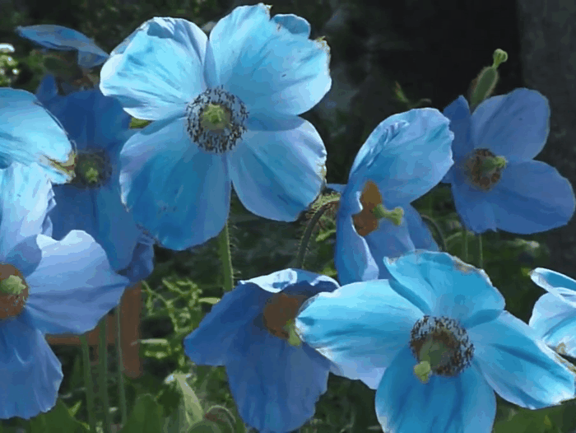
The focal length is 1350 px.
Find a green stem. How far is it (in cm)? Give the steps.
Pixel: (120, 370)
Opposite edges: (117, 307), (123, 425)
Size in the image = √((123 - 117)² + (425 - 307)²) = 118 px
Actual size ≈ 5.1 cm
Distance = focal length × actual size / size in the image = 1350 × 5.1 / 118 = 58.3 cm
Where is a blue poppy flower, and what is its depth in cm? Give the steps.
Pixel: (218, 121)
Opposite edges: (159, 241), (267, 9)
Size in the image = √((267 - 159)² + (241 - 9)²) = 256 px
Actual size ≈ 9.0 cm
Distance = focal length × actual size / size in the image = 1350 × 9.0 / 256 = 47.5 cm
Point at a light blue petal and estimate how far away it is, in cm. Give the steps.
Pixel: (174, 185)
Opposite edges: (143, 129), (204, 241)
Size in the image = √((204 - 143)² + (241 - 129)²) = 128 px
Actual size ≈ 4.4 cm
Distance = focal length × actual size / size in the image = 1350 × 4.4 / 128 = 46.4 cm
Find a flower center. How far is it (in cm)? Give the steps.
Pixel: (216, 120)
Opposite edges: (215, 152), (218, 87)
Size in the image = √((218 - 215)² + (152 - 87)²) = 65 px
Actual size ≈ 2.3 cm
Distance = focal length × actual size / size in the image = 1350 × 2.3 / 65 = 47.8 cm
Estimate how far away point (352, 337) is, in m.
0.44
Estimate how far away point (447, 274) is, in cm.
43.4
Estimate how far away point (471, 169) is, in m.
0.59
